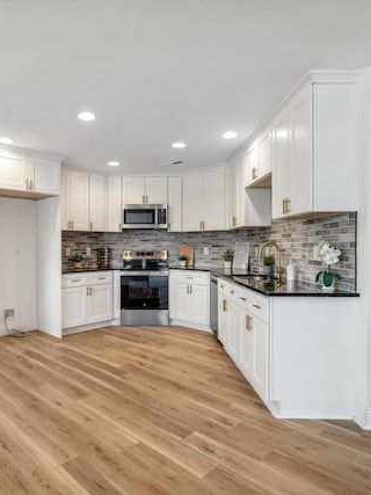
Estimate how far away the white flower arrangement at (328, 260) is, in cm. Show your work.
Edges: (328, 242), (325, 289)
Real size ≈ 35.8 cm
Size in pixels = √((328 − 325)² + (289 − 242)²) = 47 px
Focal length ≈ 320 px
Distance = focal length × real size ÷ size in pixels = 320 × 35.8 ÷ 47 = 243.7 cm
